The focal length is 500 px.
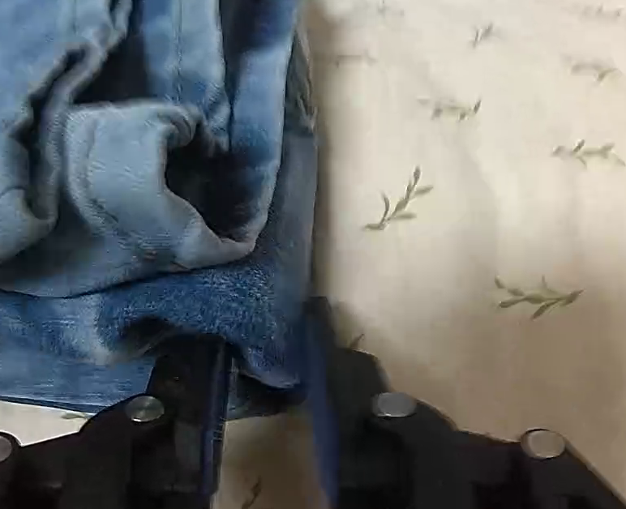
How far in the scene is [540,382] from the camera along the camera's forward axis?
13.7cm

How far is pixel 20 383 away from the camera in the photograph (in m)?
0.141

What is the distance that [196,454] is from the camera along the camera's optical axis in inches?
3.01

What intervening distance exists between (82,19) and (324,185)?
4.01 inches

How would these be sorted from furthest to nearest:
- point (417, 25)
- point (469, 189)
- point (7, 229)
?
1. point (417, 25)
2. point (469, 189)
3. point (7, 229)

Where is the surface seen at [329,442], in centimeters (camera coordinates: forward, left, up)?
(8.1, -0.3, -3.2)

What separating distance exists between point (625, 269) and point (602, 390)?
0.042 metres

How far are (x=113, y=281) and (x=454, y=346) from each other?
9.8 centimetres

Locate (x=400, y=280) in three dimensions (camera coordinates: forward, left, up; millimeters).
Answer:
(159, -28, -8)

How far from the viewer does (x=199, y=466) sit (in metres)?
0.074

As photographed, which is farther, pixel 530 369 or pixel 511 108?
pixel 511 108

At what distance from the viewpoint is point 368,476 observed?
0.245 ft

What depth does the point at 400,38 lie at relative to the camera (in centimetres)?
22.2

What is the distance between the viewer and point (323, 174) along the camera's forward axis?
182mm

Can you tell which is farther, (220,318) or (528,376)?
(528,376)

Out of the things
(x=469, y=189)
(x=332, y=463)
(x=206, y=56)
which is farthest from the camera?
(x=469, y=189)

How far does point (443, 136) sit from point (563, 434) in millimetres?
116

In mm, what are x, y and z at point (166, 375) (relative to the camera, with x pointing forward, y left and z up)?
(94, 28, -24)

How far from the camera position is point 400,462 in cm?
7.5

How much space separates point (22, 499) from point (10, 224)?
0.213 feet

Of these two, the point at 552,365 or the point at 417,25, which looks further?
the point at 417,25

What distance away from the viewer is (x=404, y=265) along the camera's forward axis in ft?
0.529
